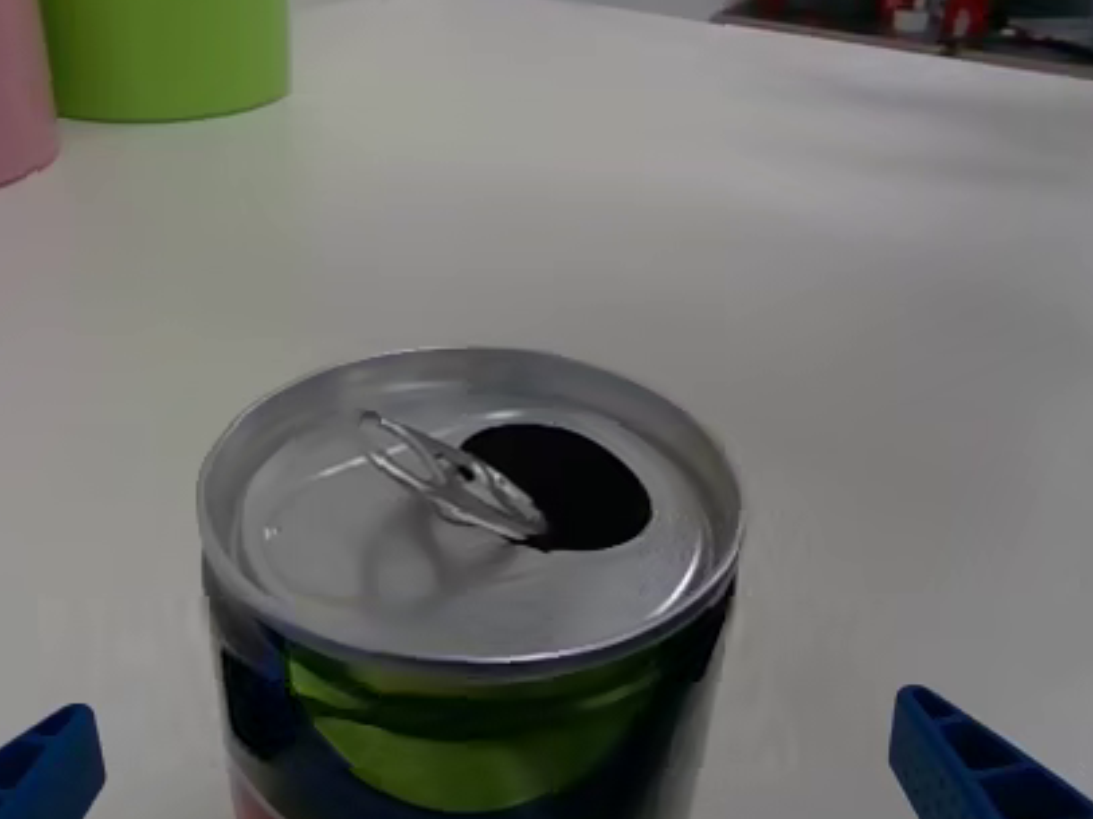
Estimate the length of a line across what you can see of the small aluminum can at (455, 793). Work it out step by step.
Real span ≈ 4.8 cm
Endpoints: (236, 810), (696, 775)
Span in pixels = sqrt((696 - 236)^2 + (810 - 775)^2) = 461 px
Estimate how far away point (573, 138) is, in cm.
54.9
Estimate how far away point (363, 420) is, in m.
0.115
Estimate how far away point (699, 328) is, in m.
0.365
